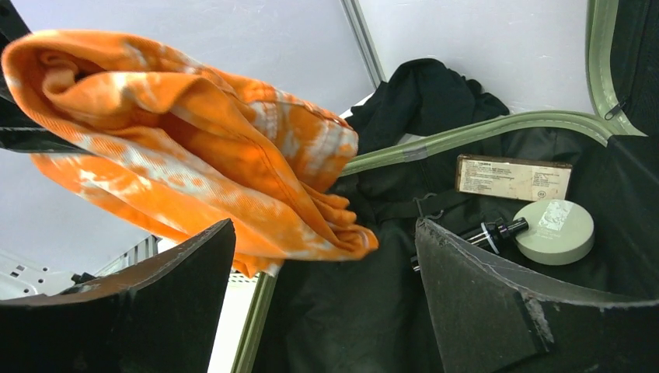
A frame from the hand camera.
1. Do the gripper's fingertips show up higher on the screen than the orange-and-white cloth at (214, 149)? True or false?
False.
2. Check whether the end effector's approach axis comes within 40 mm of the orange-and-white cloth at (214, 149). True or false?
false
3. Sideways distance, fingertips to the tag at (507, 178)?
My estimate is 229 mm to the right.
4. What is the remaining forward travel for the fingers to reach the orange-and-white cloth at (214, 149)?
About 66 mm along the axis.
